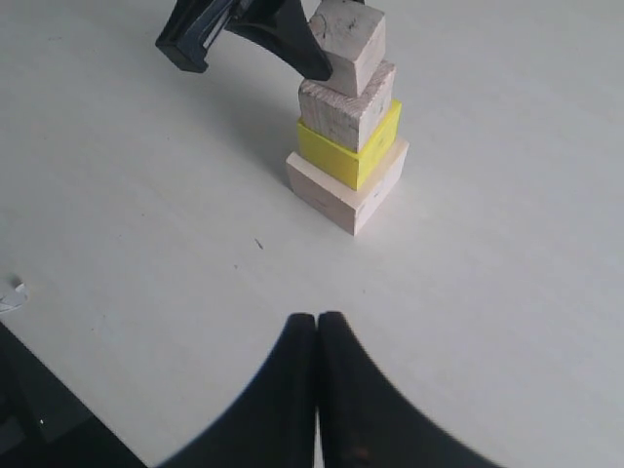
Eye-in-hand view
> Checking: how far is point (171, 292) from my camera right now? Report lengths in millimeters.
roughly 485 millimeters
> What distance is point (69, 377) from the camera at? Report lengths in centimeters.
roughly 46.4 centimeters
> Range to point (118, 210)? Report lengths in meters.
roughly 0.521 meters
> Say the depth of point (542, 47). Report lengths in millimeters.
roughly 550 millimeters
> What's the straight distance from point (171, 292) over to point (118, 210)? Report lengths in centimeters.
roughly 11.3 centimeters
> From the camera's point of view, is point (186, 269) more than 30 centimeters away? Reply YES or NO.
YES
